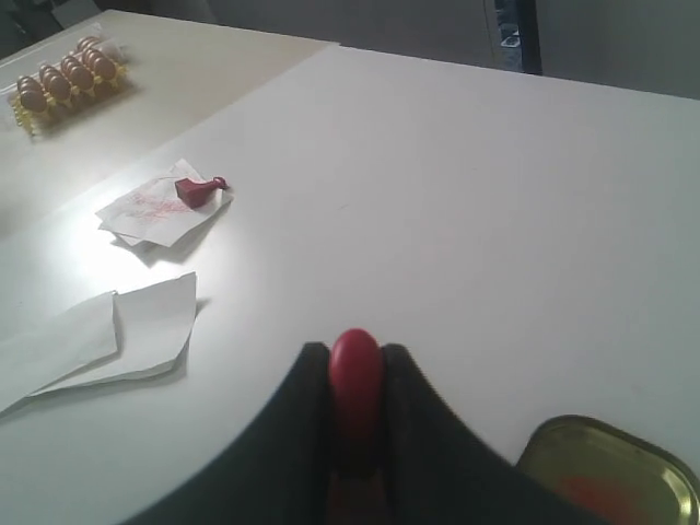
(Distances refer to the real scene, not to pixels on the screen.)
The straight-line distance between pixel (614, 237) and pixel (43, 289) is 57.4 cm.
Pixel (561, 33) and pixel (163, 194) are 83.2 cm apart.
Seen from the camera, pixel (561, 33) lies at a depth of 106.5 cm.
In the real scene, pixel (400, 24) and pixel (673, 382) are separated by 122.0 cm, point to point.
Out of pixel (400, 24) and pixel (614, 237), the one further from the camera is pixel (400, 24).
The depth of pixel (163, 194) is 67.4 cm.
